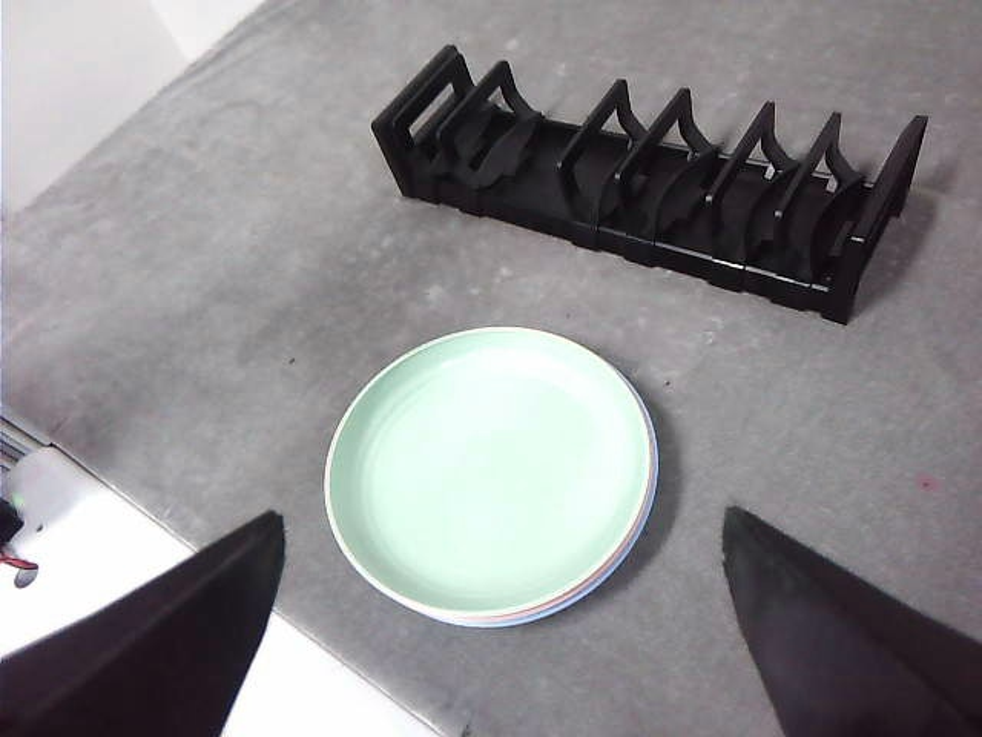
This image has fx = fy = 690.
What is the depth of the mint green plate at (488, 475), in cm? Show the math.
Physical span: about 20.3 cm
Edges: (358, 569), (619, 375)
Span in pixels = sqrt((619 - 358)^2 + (569 - 375)^2) = 325 px
Depth = focal length * physical span / span in pixels = 690 * 20.3 / 325 = 43.1 cm
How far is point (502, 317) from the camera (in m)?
0.54
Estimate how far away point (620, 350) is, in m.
0.49
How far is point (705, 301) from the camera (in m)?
0.50
